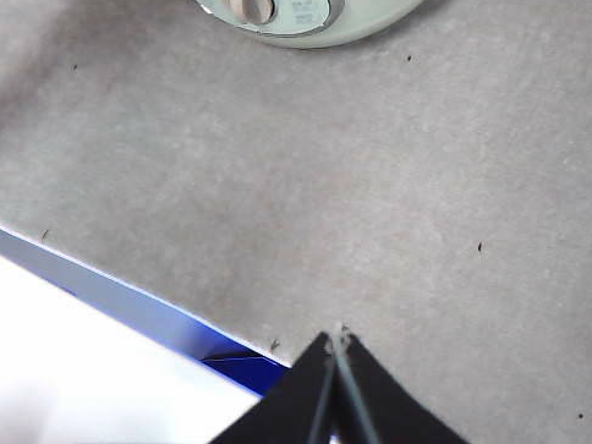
| depth reading for the spot at pixel (147, 294) | 43.3 centimetres |
| lens-to-spot at pixel (303, 297) distance | 40.3 centimetres |
| the spot at pixel (525, 176) range from camera | 39.0 centimetres |
| direct distance the spot at pixel (188, 119)–the spot at pixel (575, 81) | 30.7 centimetres |
